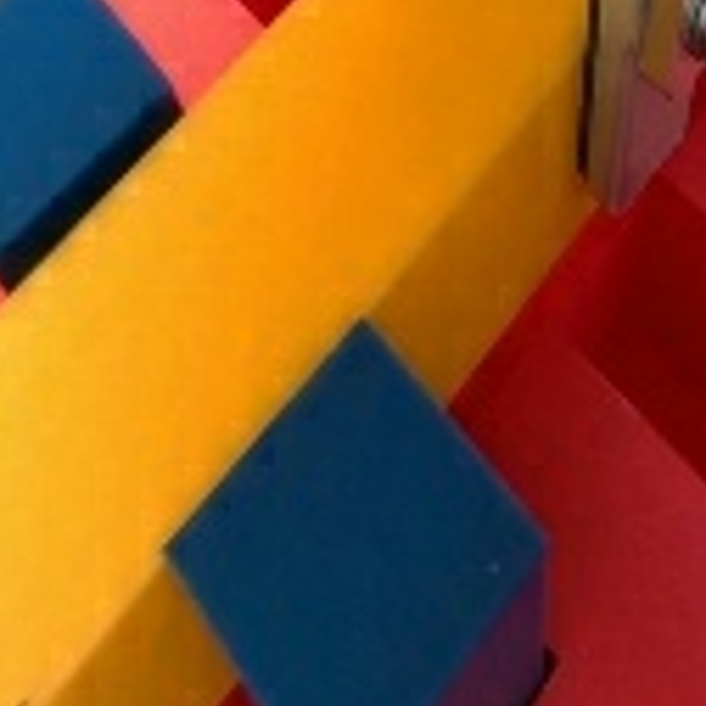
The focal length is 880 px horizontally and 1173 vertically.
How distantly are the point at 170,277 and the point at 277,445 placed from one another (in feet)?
0.071

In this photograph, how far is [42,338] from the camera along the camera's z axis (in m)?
0.110

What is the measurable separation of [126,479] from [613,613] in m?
0.081

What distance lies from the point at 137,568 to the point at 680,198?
0.385 feet

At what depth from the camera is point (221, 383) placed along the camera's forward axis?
0.106 metres

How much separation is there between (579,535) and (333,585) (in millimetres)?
65

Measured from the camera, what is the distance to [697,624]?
0.139 m

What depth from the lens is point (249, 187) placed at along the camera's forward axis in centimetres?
11.3

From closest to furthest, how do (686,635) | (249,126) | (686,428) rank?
(249,126) → (686,635) → (686,428)

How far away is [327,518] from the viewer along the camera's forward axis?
99mm

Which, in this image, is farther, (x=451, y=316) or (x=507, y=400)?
(x=507, y=400)

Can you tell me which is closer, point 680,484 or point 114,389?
point 114,389

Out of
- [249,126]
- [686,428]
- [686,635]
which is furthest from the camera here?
[686,428]

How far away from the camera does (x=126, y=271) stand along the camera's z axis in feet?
0.367

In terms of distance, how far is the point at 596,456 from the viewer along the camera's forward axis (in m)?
0.151

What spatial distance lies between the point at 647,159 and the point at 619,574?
53 mm

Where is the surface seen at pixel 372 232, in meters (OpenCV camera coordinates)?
(0.003, -0.011, 0.109)

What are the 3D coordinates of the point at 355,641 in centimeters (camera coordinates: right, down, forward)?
(0.1, 2.2, 9.4)

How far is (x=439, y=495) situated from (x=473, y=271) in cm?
3.2

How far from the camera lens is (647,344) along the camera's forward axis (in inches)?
7.89

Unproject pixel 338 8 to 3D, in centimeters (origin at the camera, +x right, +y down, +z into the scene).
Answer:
(-0.2, -3.6, 12.2)

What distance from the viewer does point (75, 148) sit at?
12.4 centimetres

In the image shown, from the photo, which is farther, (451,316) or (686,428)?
(686,428)
